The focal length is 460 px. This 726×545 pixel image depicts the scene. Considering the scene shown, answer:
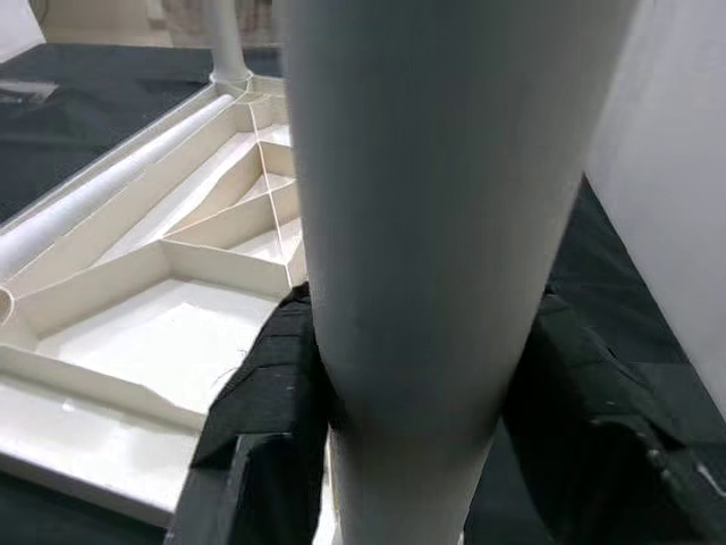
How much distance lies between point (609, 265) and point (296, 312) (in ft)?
1.281

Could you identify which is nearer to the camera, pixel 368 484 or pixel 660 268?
pixel 368 484

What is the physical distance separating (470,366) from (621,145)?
43.2 centimetres

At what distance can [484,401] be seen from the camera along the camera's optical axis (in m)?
0.069

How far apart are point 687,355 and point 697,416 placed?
49 millimetres

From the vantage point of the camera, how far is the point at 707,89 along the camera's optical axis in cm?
31.4

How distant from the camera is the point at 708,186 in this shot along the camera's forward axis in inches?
12.09

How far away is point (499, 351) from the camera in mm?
62

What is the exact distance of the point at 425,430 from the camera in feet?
0.226

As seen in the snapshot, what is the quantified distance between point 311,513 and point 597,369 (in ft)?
0.151

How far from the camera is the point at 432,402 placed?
64 millimetres

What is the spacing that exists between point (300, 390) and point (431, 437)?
2.3 centimetres

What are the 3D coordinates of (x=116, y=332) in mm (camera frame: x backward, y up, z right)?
(-310, -44, -173)

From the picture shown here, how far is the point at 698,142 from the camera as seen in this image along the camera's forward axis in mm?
318

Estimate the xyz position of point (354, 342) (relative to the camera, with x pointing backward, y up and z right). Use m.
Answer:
(-0.061, -0.010, -0.002)

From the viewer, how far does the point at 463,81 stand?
4.4cm

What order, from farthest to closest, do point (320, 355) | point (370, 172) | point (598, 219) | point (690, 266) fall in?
point (598, 219) > point (690, 266) > point (320, 355) > point (370, 172)

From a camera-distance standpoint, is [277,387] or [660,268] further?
[660,268]

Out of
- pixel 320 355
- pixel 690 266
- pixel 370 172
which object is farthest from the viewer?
pixel 690 266

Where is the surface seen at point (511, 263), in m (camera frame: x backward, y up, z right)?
(-0.054, 0.000, 0.017)

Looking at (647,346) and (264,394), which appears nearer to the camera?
(264,394)

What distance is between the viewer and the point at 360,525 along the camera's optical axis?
0.312 ft

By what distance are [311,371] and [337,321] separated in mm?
11
